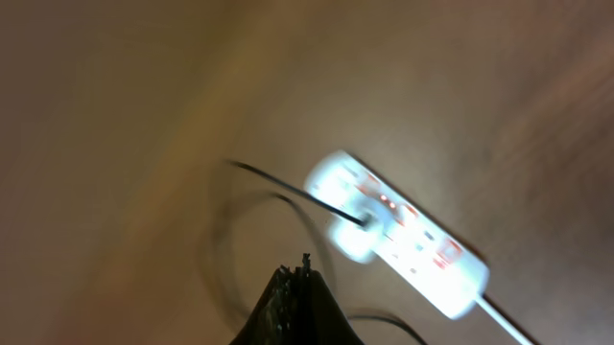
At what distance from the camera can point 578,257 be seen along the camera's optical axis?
296 millimetres

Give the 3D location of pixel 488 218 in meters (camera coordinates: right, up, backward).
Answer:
(0.198, -0.050, -0.332)

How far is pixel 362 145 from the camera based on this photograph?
40.2cm

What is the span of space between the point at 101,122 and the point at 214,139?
0.530 ft

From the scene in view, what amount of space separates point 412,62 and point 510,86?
10.9cm

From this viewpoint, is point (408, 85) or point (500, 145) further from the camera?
point (408, 85)

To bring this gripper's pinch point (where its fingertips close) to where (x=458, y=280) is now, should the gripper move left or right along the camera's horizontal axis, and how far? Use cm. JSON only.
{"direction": "right", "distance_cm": 16.0}

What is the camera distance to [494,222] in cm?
32.9

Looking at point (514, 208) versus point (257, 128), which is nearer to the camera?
point (514, 208)

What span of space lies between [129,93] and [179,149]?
13.7cm

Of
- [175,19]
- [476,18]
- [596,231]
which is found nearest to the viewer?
[596,231]

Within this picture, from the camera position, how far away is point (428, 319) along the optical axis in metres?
0.35

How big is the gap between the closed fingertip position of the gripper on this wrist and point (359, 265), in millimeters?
321

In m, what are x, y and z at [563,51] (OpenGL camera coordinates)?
(0.259, 0.120, -0.308)

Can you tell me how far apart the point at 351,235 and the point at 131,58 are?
36.4 centimetres

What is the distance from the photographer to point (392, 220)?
1.164 ft

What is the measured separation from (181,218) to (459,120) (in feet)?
1.51

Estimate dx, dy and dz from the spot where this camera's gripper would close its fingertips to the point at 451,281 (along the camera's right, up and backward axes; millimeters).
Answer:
(155, -81, -230)

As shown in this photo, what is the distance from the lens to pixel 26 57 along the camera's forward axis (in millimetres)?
354

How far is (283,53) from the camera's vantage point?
46.5 cm

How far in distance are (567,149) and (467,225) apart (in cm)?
11.9

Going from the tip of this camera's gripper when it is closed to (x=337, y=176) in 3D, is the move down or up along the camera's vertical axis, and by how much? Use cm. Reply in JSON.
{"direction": "up", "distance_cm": 2.8}

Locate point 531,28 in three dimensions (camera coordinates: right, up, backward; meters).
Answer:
(0.237, 0.149, -0.322)

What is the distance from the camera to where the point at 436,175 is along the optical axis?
0.36 m

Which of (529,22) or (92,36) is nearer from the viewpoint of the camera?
(529,22)

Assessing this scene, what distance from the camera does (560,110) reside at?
1.008 ft

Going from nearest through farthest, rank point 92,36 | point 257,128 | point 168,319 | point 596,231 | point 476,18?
1. point 596,231
2. point 476,18
3. point 92,36
4. point 257,128
5. point 168,319
